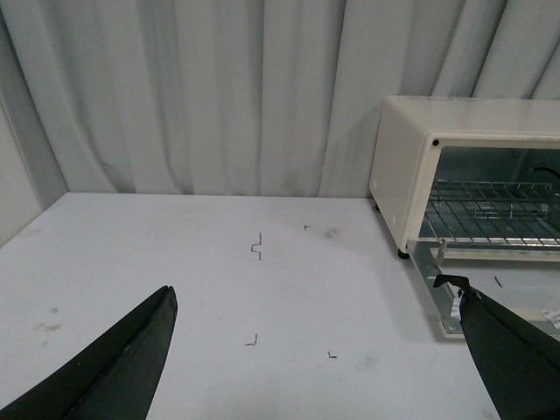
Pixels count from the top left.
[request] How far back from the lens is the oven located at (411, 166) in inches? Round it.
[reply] 17 inches
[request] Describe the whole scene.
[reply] A cream-coloured toaster oven with its door open and a wire rack inside stands at the right of a white surface, partly cut off by the edge of the photo. The surface is otherwise mostly bare, with a few small dark marks and faint smudges, and pale curtain-like folds hang behind it. Two dark gripper fingers reach in from the lower corners.
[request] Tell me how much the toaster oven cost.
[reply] I can't tell the toaster oven's price from this photo.
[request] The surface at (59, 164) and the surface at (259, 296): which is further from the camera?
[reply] the surface at (59, 164)
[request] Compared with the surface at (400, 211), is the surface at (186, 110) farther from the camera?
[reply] yep
